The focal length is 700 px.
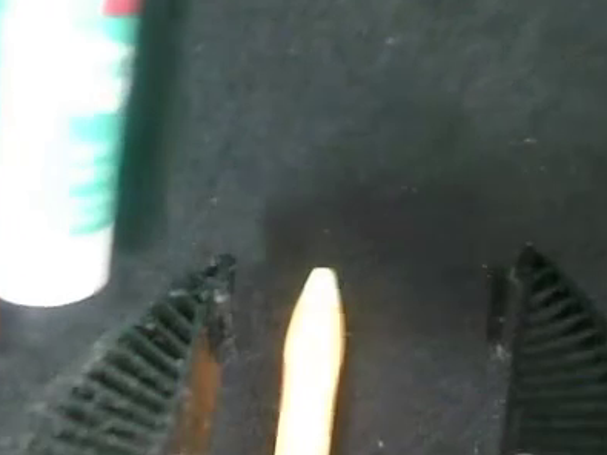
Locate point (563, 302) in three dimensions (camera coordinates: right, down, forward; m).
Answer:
(0.041, 0.012, 0.111)

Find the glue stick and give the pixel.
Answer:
[71, 69]

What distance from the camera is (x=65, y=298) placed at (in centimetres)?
11.8

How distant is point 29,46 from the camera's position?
99mm

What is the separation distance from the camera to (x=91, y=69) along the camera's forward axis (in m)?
0.101

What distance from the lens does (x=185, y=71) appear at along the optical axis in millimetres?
119

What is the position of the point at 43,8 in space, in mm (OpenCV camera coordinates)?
(-36, -31, 97)

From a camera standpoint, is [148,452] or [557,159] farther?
[557,159]

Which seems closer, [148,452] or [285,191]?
[148,452]

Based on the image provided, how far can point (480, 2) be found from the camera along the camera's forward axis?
0.379ft

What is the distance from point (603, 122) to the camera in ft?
0.410

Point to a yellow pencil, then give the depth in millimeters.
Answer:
(303, 406), 141 millimeters

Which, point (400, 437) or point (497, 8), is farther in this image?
point (400, 437)

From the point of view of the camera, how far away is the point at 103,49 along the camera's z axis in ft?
0.331

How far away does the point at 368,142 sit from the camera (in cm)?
12.5

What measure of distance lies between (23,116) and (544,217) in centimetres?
9.3

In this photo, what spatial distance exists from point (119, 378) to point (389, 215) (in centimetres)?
5.8

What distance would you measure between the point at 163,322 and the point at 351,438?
6.2cm

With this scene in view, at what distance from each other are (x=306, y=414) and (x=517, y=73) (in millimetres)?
77
